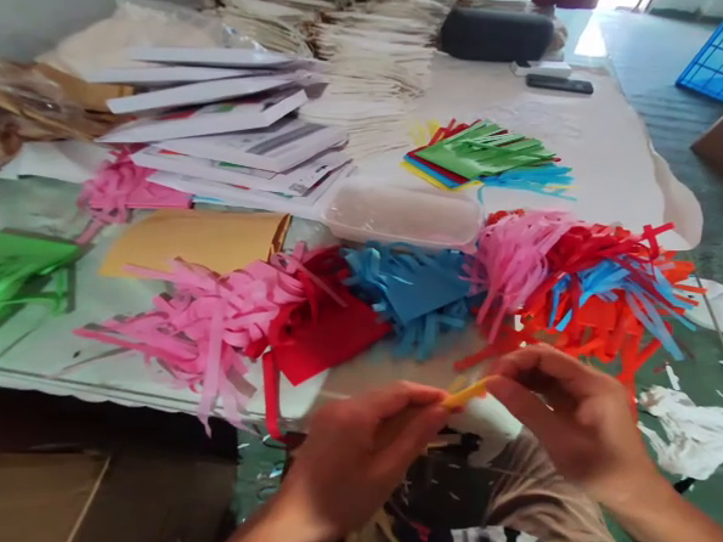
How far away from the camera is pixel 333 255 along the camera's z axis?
47.1cm

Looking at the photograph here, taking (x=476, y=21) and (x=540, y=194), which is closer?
(x=540, y=194)

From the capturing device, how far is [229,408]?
366 mm

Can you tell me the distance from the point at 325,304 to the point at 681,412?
0.37 meters

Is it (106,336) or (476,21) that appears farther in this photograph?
(476,21)

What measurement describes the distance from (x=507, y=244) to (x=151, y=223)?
438 mm

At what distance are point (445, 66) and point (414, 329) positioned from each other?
0.94m

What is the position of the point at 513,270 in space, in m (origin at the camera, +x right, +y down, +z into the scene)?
(0.174, -0.001, 0.414)

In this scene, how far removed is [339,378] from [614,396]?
25.5cm

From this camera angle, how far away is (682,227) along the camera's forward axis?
50.7cm

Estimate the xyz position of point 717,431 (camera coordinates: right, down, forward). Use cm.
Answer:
(32.7, 19.5, 31.8)

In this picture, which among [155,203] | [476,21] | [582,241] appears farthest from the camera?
[476,21]

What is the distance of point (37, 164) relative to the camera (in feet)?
2.01

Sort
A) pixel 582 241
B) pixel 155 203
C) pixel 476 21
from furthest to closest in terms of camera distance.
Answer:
1. pixel 476 21
2. pixel 155 203
3. pixel 582 241

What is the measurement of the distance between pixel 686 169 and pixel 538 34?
1.77m

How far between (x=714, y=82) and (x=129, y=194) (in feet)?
13.06

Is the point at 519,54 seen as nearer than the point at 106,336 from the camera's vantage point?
No

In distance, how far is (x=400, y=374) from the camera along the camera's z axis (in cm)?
40.3

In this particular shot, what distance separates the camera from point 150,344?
41.2 cm

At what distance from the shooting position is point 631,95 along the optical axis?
255.1 cm

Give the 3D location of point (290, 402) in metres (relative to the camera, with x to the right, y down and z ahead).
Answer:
(-0.065, 0.166, 0.384)

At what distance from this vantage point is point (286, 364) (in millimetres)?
396

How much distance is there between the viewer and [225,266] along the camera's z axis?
46.0cm
